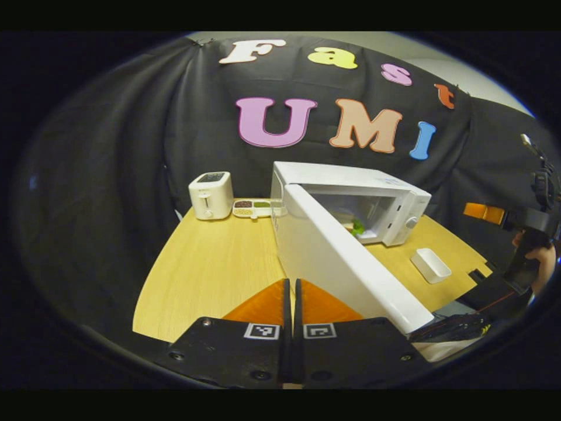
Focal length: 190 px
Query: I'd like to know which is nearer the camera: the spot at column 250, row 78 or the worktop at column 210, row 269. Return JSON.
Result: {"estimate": "worktop at column 210, row 269"}
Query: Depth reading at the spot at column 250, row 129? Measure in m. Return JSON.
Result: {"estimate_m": 0.713}
